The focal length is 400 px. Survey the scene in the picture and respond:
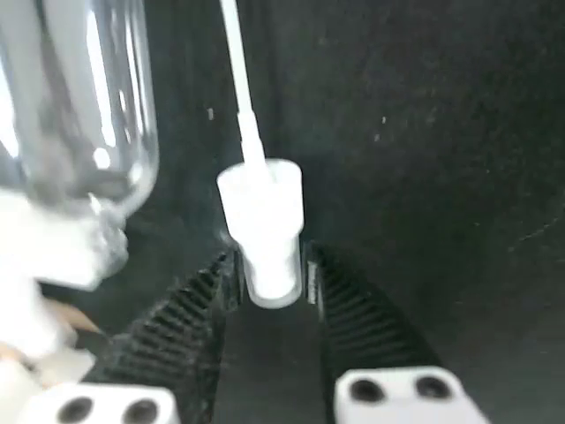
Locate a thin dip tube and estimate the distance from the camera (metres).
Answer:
(262, 222), 0.112 metres

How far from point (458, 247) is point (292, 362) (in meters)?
0.079

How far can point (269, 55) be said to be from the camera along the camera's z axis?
0.113 m

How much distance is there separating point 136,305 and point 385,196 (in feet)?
0.324

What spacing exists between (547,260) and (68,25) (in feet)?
0.557

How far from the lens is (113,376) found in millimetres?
82

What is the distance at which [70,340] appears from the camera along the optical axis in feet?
0.502

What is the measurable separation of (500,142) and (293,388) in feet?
0.404

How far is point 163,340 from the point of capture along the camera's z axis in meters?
0.092

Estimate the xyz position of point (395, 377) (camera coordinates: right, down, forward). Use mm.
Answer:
(23, 34, 80)

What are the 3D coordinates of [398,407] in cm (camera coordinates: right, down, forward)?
(2.2, 3.7, 7.4)

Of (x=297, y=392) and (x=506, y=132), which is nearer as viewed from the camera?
(x=506, y=132)

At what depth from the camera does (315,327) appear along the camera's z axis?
156mm

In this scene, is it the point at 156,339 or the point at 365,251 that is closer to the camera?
the point at 156,339

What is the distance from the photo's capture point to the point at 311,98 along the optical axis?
0.119m

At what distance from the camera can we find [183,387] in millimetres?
81

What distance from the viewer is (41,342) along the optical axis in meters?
0.143
